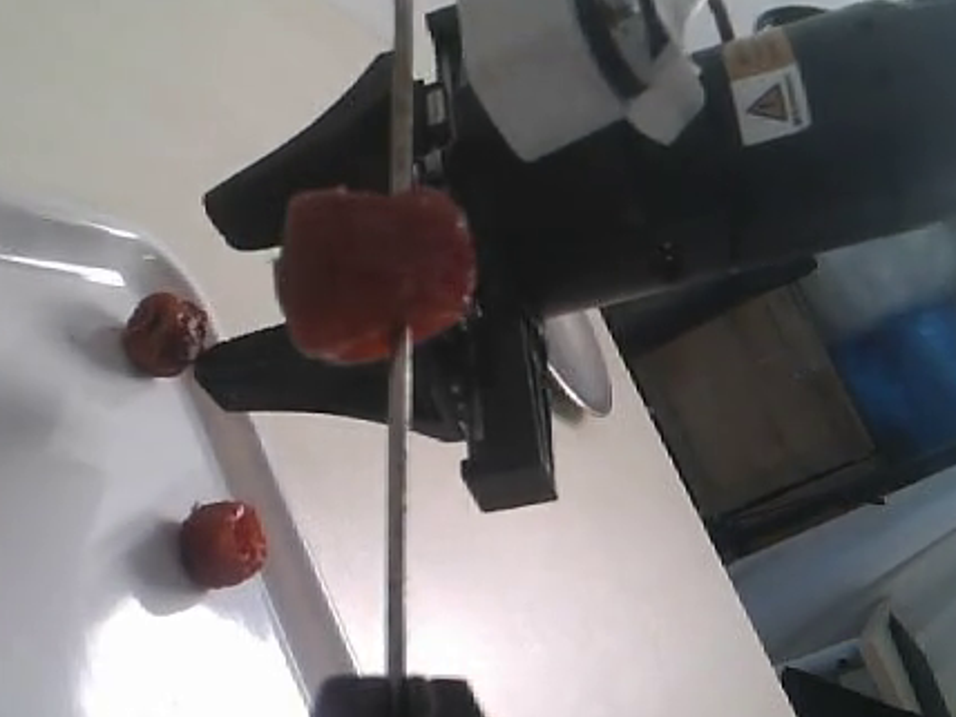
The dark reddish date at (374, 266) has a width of 2.1 cm.
